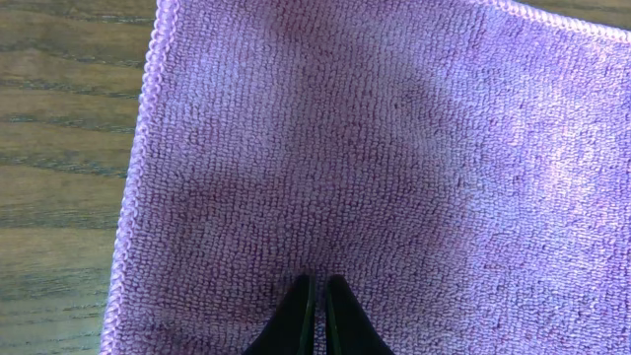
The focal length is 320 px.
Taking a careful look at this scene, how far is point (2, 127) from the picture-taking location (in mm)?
88

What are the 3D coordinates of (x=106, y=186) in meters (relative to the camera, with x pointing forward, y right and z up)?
(0.091, -0.061, -0.002)

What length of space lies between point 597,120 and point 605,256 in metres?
0.049

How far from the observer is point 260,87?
0.097 meters

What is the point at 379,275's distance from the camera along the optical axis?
0.099 m

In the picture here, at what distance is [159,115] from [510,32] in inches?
4.68

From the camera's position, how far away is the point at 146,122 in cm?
9.2

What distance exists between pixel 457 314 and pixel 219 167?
88 millimetres

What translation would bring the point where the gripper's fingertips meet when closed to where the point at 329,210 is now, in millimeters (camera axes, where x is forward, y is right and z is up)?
(3, 5, 24)

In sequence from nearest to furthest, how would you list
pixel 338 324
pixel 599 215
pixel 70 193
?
1. pixel 338 324
2. pixel 70 193
3. pixel 599 215

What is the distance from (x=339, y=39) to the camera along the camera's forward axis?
10.2 centimetres

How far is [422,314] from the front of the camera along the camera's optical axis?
10.0cm

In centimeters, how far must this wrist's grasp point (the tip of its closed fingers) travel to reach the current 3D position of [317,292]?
0.2

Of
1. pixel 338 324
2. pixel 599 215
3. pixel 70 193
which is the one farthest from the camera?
pixel 599 215

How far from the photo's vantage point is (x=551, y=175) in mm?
111

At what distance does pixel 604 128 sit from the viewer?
0.115m

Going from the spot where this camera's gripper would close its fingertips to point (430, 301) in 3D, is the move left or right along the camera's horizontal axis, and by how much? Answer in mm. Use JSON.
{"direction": "right", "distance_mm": 36}

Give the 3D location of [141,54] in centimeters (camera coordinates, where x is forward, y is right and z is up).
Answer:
(9.4, -5.2, 3.7)

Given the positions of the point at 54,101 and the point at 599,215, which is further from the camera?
the point at 599,215

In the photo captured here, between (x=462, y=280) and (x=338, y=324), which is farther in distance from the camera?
(x=462, y=280)

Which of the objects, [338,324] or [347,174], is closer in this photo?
[338,324]

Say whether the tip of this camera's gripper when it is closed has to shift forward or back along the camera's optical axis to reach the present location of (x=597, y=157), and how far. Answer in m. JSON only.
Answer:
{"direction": "forward", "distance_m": 0.019}

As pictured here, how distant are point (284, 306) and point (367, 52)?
3.13 inches

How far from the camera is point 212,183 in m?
0.094

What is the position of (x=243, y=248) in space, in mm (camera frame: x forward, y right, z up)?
(94, -22, -20)

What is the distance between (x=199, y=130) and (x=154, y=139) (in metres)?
0.013

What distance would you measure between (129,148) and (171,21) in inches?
1.56
